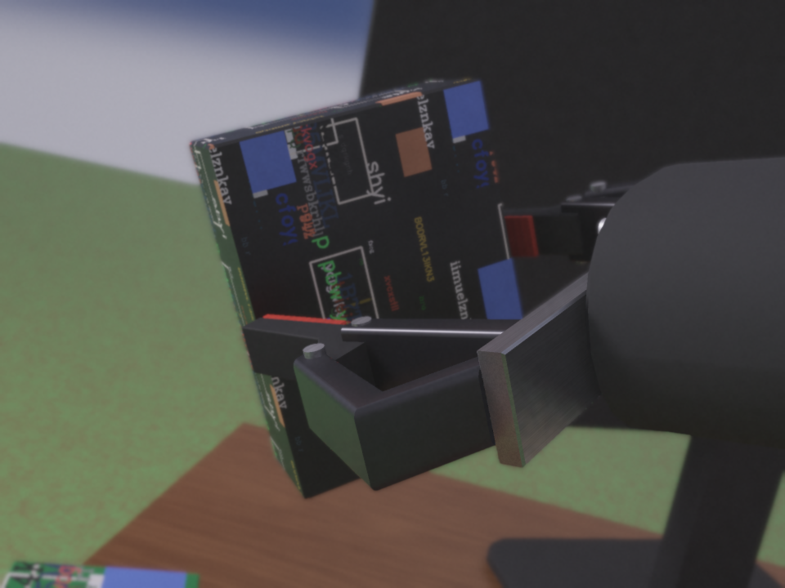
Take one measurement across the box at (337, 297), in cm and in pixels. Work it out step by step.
Real span ≈ 7.9 cm
Edge pixels: (238, 322), (510, 254)
Span in the image = sqrt((510 - 238)^2 + (322 - 254)^2) = 280 px
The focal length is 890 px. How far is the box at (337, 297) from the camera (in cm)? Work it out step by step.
Distance from the camera = focal length * real span / span in the image = 890 * 7.9 / 280 = 25.1 cm
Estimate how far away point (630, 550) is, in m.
0.665
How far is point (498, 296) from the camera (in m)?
0.255
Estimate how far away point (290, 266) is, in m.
0.230
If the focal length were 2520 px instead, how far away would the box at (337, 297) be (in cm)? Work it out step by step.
Distance from the camera = focal length * real span / span in the image = 2520 * 7.9 / 280 = 71.1 cm
